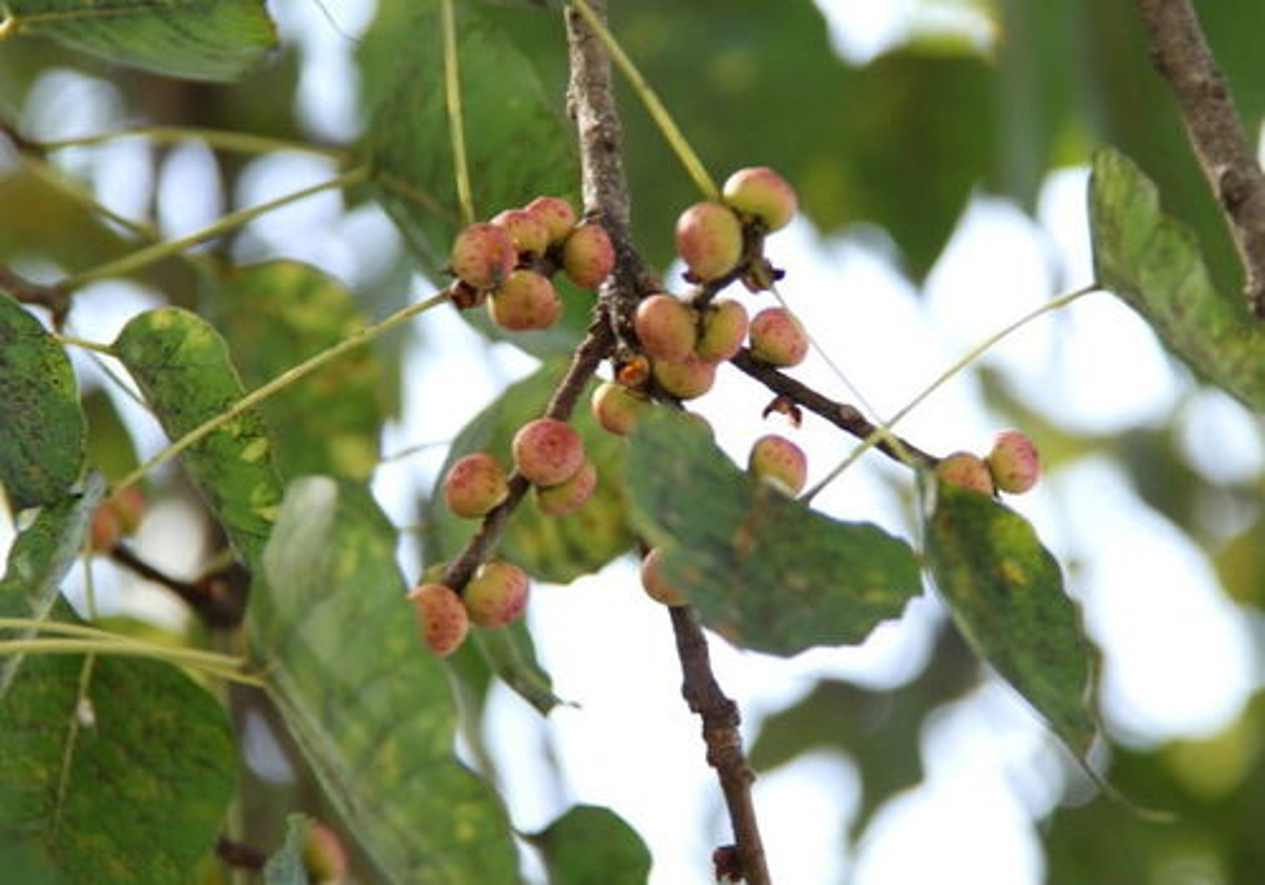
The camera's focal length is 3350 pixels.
- Not the length, the width: how wide is the small fruit at pixel x=709, y=241? [cm]
= 0.9
- If you stretched a string from the small fruit at pixel x=709, y=241 straight to the green leaf at pixel x=760, y=547, how long would it be? [cm]
= 5.5
- What distance separates the green leaf at pixel x=760, y=547 from the camera? [cm]
= 45.7
